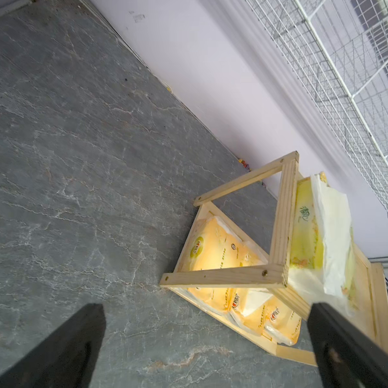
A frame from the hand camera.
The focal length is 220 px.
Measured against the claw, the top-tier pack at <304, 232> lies right.
